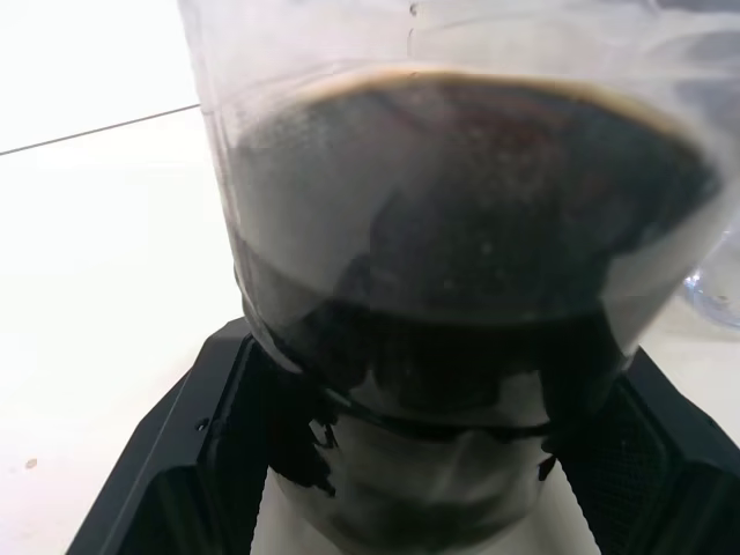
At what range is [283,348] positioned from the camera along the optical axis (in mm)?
68

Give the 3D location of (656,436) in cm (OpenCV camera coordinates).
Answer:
(4.0, 2.2, 6.3)

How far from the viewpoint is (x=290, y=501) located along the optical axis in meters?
0.084

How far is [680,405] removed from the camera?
0.065 metres

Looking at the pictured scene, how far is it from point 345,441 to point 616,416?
0.042m

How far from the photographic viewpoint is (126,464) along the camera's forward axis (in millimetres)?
60

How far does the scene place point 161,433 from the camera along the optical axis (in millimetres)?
62

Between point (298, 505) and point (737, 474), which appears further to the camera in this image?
point (298, 505)

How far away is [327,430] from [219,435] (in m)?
0.015

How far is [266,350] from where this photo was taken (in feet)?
0.236

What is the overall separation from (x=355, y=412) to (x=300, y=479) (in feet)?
0.074

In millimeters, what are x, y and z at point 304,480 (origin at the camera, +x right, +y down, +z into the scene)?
(-11, 33, 76)

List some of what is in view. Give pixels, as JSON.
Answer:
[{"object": "dark drink", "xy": [463, 231]}]

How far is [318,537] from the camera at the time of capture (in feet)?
0.271

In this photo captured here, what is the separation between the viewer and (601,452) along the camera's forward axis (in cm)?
7.1

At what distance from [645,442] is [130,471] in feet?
0.232
